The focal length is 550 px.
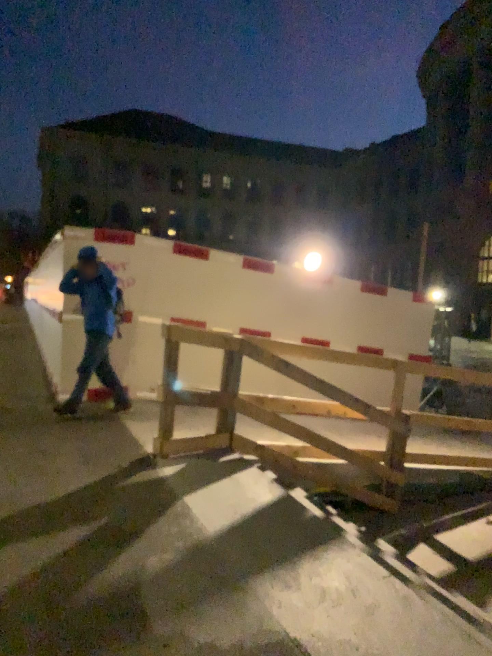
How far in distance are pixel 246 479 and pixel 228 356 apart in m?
1.14

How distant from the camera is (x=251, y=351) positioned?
469 centimetres

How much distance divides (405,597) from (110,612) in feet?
4.25

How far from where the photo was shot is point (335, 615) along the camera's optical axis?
2.31 meters

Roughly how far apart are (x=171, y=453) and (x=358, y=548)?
1923 mm

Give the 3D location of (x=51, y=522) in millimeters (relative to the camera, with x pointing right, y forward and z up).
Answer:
(-1116, 3176, -1164)

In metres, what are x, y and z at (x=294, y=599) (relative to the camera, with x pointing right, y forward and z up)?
(0.22, 2.42, -1.23)

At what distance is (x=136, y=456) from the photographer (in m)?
4.42

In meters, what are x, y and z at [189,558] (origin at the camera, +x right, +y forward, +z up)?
(-0.28, 2.78, -1.20)

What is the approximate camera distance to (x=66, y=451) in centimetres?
454

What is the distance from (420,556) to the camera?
14.5 feet

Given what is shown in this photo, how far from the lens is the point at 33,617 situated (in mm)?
2268

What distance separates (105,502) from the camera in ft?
11.4

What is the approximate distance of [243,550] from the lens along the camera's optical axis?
9.40 ft

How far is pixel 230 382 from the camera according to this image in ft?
15.6
